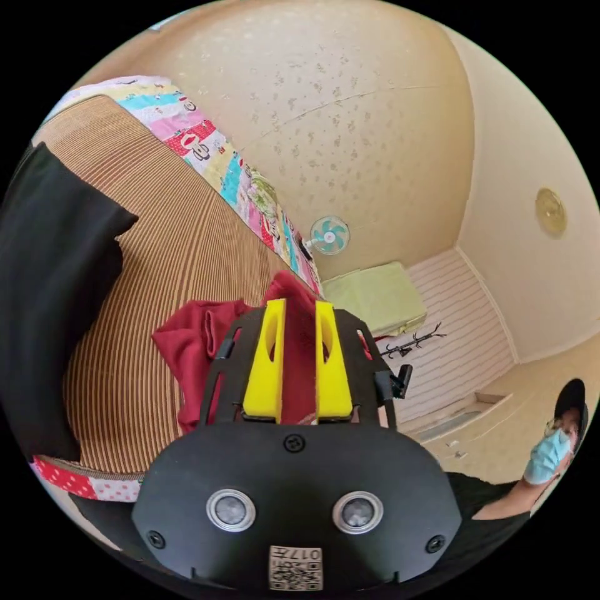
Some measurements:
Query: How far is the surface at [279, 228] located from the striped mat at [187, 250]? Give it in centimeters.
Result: ~113cm
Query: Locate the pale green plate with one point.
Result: no pale green plate in view
